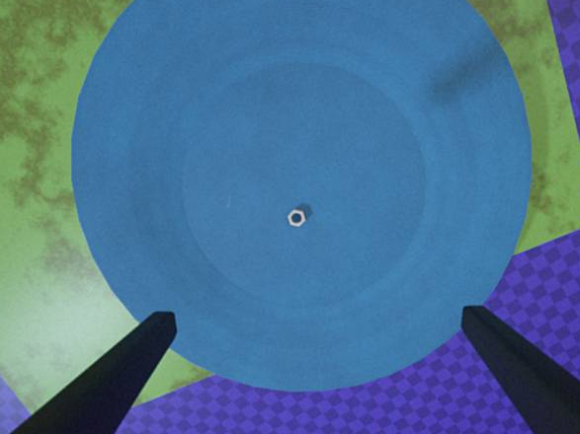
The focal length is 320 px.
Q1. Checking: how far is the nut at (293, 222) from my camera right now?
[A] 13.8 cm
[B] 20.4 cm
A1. B

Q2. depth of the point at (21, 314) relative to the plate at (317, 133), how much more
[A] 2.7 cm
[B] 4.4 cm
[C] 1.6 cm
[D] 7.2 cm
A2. B

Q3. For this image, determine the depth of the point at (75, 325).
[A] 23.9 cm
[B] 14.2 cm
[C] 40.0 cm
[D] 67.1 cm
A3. A

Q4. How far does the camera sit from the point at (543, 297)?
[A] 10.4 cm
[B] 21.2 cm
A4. B

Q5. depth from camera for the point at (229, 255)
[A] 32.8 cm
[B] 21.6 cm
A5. B

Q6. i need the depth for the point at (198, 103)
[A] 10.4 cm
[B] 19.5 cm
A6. B

